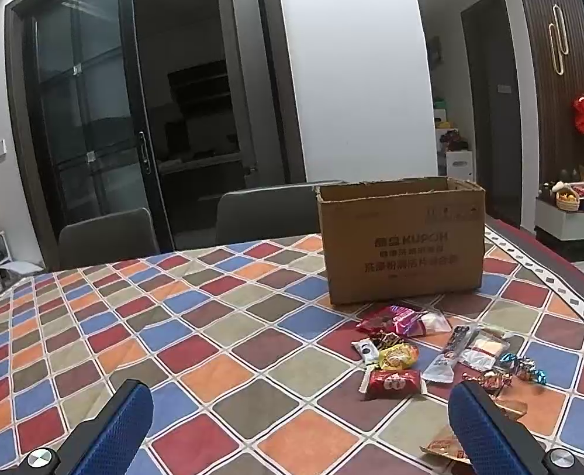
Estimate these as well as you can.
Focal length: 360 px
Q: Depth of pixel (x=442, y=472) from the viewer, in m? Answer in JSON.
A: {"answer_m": 0.220}
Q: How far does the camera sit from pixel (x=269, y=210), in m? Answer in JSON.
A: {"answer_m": 0.932}
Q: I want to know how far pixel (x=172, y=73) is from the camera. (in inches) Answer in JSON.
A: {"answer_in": 132.4}
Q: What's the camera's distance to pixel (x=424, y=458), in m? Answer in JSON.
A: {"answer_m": 0.238}
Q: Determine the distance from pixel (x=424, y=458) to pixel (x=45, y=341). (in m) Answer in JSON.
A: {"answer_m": 0.622}
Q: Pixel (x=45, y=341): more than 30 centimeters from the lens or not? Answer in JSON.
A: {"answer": true}
